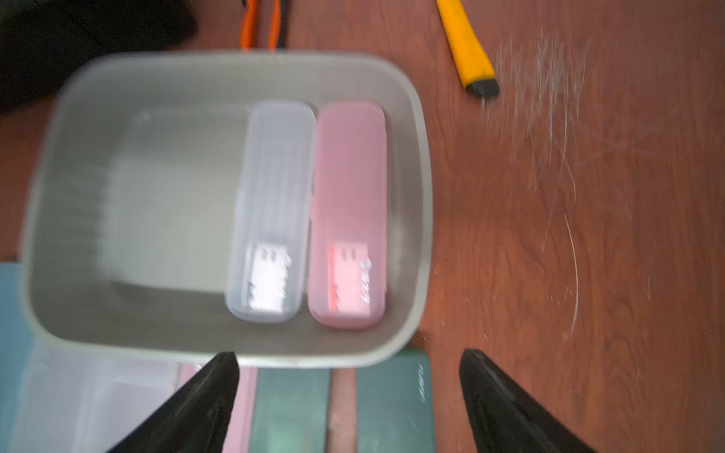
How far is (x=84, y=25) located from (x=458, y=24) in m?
0.392

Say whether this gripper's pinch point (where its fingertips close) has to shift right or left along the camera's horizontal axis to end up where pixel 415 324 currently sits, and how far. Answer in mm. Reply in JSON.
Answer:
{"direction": "right", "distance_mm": 50}

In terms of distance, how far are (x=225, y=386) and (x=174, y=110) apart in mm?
311

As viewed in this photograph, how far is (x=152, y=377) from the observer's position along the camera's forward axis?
245 millimetres

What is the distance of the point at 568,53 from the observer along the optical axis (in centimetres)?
31.1

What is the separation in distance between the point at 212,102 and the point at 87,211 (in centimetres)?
16.9

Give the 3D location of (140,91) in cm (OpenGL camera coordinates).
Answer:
(-22.7, 13.2, -27.1)

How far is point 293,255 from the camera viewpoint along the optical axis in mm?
252

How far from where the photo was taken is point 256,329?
0.247m

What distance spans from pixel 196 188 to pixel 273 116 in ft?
0.370

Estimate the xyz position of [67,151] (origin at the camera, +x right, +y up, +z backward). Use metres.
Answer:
(-0.292, 0.068, -0.259)

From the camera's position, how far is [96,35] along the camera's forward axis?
256 mm

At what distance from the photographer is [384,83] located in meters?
0.247

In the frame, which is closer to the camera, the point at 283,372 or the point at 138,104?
the point at 283,372

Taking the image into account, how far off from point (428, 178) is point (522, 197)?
14.1cm

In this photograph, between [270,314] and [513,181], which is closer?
[270,314]

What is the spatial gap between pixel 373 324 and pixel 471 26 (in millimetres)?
354

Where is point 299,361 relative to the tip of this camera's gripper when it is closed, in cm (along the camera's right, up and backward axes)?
(-4.3, -5.2, -10.8)

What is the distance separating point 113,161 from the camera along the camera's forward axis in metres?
0.287

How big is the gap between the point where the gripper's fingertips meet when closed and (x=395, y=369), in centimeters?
17.4

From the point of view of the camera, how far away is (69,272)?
0.804 ft

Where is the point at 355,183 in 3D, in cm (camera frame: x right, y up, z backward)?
(0.2, 3.6, -24.1)

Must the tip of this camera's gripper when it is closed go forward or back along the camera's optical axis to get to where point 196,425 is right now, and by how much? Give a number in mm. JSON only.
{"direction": "back", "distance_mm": 22}

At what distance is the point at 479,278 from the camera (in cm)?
27.1
